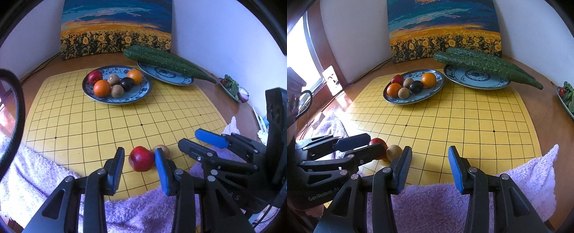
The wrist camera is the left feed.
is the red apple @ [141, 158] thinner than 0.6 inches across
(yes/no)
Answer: no
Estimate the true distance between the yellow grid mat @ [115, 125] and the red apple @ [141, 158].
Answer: approx. 3.0 inches
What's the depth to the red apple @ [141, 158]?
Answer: approx. 4.5 inches
